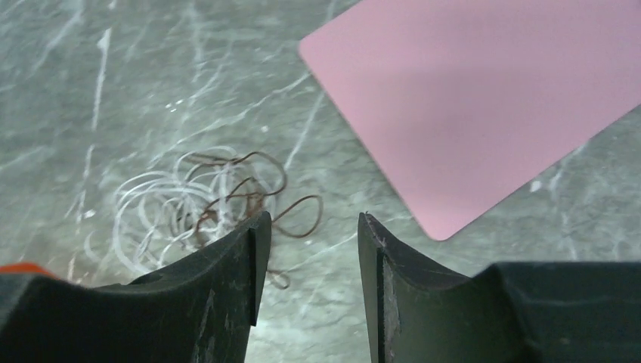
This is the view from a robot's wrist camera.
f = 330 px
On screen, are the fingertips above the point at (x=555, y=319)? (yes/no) yes
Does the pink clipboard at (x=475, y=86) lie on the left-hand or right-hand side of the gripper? right
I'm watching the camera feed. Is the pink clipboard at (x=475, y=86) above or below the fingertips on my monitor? above
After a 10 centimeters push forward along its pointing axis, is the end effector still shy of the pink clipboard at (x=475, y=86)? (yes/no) yes
